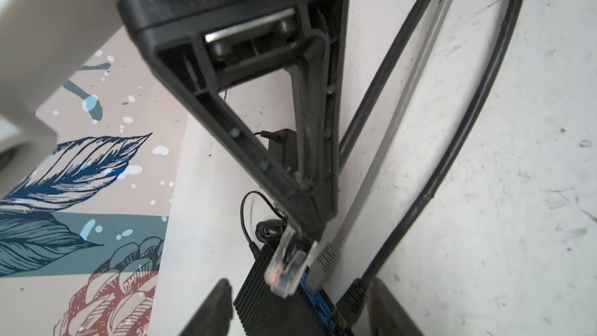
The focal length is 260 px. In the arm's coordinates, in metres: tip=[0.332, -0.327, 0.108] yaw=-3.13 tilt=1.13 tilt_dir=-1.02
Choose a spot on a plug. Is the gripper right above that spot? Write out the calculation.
Plug: at (285, 267)
Spot straight below the gripper: (412, 280)
Gap right in the picture ≈ -0.004 m
Gap up in the picture ≈ 0.008 m
Picture right, in the arm's axes = (cos(yaw), sin(yaw)) = (cos(-3.13), sin(-3.13)) = (-1.000, -0.012)
Picture up, in the arm's axes = (-sin(yaw), cos(yaw)) = (0.012, -1.000)
Move = gap right × picture right + gap up × picture up = -0.004 × (-1.000, -0.012) + 0.008 × (0.012, -1.000) = (0.004, -0.008) m
Target = tip + move = (0.332, -0.327) + (0.004, -0.008) = (0.336, -0.335) m
Distance to move = √(0.004² + (-0.008)²) = 0.009 m
Lined up (within 0.02 m)? 0.009 < 0.02, so yes
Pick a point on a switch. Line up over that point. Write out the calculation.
Switch: at (279, 319)
Spot straight below the gripper: (412, 280)
Gap right in the picture ≈ -0.088 m
Gap up in the picture ≈ -0.025 m
Picture right, in the arm's axes = (cos(yaw), sin(yaw)) = (cos(-3.13), sin(-3.13)) = (-1.000, -0.012)
Picture up, in the arm's axes = (-sin(yaw), cos(yaw)) = (0.012, -1.000)
Move = gap right × picture right + gap up × picture up = -0.088 × (-1.000, -0.012) + (-0.025) × (0.012, -1.000) = (0.088, 0.026) m
Target = tip + move = (0.332, -0.327) + (0.088, 0.026) = (0.420, -0.301) m
Distance to move = √(0.088² + 0.026²) = 0.092 m
Lined up to begin with (within 0.02 m)? 0.092 ≥ 0.02, so no
